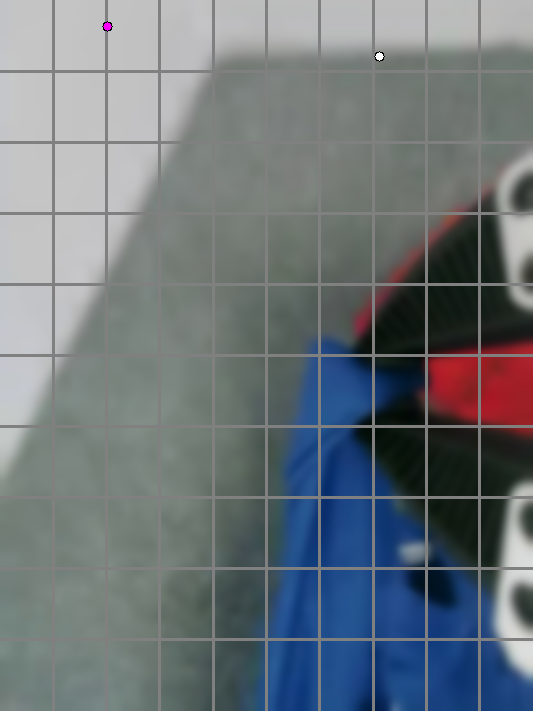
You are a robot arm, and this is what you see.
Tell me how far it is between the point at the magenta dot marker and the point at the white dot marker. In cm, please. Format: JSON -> {"estimate_cm": 25.0}
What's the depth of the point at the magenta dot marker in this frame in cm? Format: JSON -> {"estimate_cm": 42.1}
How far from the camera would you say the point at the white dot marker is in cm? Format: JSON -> {"estimate_cm": 48.3}
